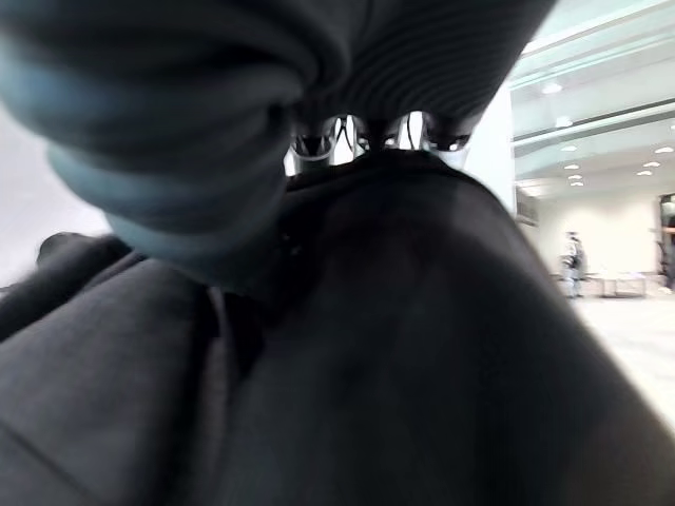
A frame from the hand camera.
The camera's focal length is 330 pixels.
depth of the spot at column 430, row 171
Tell me briefly.
It's 9.7 centimetres away.
depth of the spot at column 266, row 395
Tell me briefly.
It's 6.3 centimetres away.
depth of the spot at column 482, row 290
Tell me briefly.
It's 7.0 centimetres away.
